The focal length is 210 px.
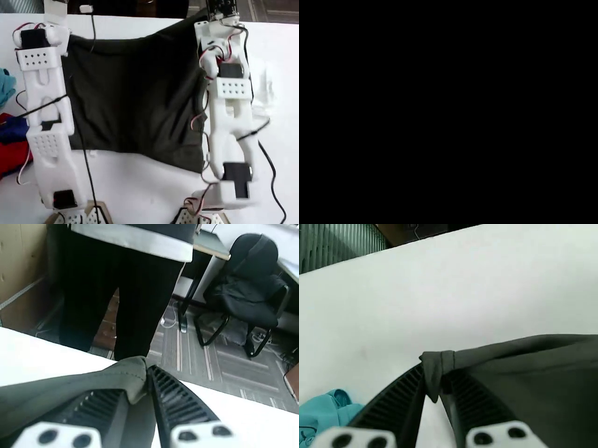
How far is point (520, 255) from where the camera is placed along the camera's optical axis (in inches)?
11.42

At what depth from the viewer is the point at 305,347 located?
0.345m

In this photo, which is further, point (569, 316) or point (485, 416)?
point (569, 316)

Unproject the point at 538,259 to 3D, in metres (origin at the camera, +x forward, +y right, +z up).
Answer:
(0.282, 0.120, 0.102)

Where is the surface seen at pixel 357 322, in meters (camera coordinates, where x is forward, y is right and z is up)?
(0.331, -0.143, 0.022)

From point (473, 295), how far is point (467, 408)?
0.222m

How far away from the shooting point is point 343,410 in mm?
260

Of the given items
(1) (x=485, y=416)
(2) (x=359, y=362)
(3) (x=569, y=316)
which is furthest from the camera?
(2) (x=359, y=362)

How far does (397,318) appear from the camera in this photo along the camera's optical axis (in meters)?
0.315

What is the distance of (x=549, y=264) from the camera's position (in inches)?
10.89

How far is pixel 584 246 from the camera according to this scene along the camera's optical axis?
0.885ft

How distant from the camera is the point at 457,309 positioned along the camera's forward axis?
0.964 ft

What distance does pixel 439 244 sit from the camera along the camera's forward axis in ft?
1.080

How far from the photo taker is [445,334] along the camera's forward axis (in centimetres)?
28.9

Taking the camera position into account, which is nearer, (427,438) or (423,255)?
(427,438)

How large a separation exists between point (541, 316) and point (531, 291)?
0.121ft

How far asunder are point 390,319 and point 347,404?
131 mm

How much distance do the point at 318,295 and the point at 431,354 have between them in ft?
1.074

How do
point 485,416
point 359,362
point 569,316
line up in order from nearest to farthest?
point 485,416 < point 569,316 < point 359,362

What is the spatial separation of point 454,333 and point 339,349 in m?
0.184

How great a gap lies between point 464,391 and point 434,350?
18.7cm

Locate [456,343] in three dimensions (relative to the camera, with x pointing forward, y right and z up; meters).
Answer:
(0.282, 0.011, -0.010)

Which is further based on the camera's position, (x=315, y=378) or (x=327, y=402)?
(x=315, y=378)
